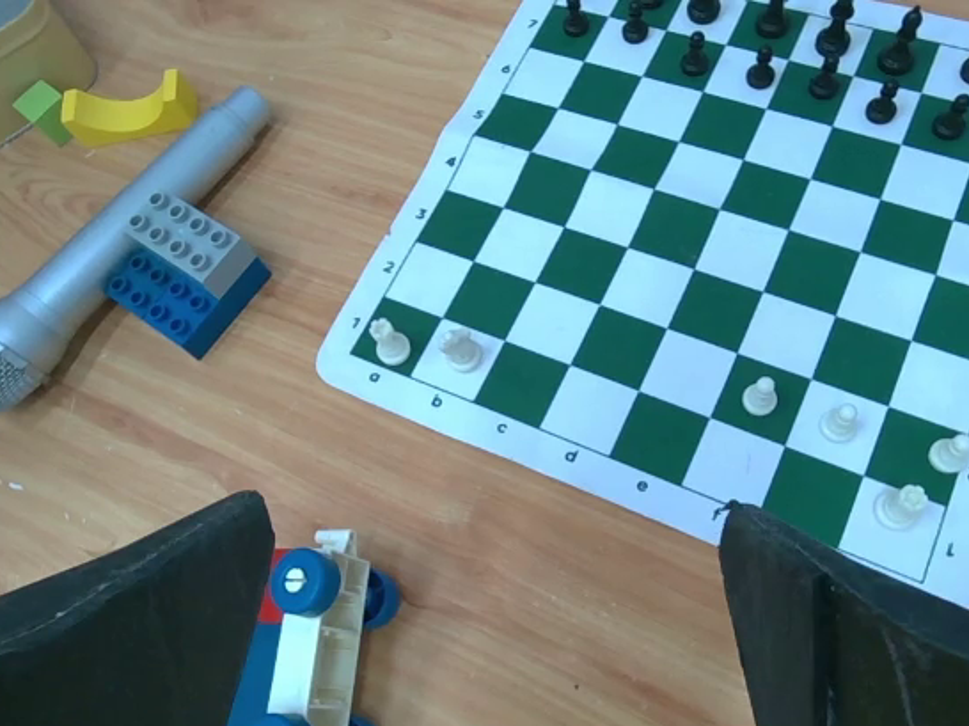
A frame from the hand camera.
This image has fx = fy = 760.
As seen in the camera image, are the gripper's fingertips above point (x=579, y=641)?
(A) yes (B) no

A

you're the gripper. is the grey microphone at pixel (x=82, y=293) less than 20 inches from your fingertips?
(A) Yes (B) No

A

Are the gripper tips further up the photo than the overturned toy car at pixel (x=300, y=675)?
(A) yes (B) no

A

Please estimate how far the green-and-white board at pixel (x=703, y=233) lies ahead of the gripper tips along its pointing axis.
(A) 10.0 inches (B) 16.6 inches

A

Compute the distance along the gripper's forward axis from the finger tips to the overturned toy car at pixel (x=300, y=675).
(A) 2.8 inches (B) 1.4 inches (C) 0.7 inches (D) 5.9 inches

B

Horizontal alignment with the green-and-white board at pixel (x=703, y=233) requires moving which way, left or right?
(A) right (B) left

A

